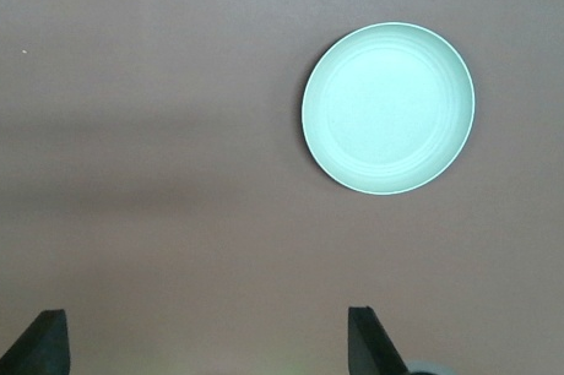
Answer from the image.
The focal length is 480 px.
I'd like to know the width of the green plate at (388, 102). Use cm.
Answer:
Just about 22.4 centimetres.
